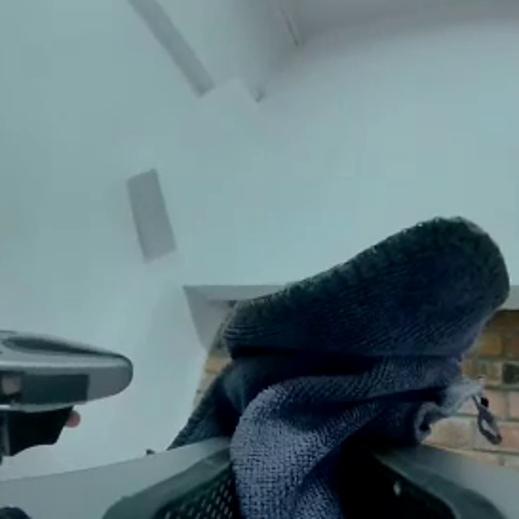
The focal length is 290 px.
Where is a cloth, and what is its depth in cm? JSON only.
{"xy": [352, 358], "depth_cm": 7.4}
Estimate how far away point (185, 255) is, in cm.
73.6
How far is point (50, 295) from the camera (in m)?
0.53
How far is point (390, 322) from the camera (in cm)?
7.0
